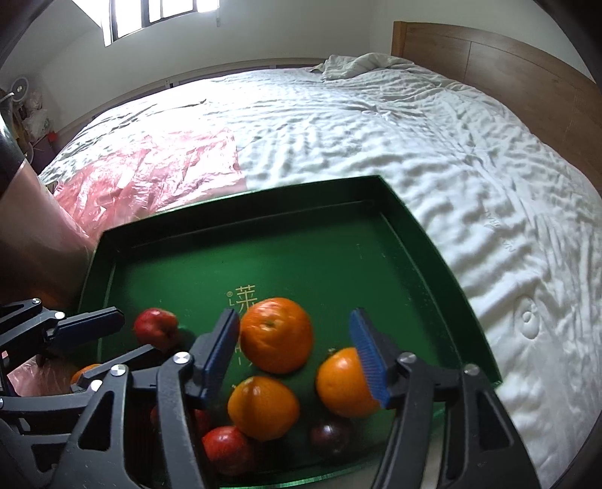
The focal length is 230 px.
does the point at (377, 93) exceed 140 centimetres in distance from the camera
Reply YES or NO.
NO

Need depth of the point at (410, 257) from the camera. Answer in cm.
19.0 centimetres

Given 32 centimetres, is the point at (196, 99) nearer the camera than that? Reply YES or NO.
NO

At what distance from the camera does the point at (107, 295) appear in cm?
16.8 centimetres

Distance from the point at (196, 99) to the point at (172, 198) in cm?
61.8 centimetres

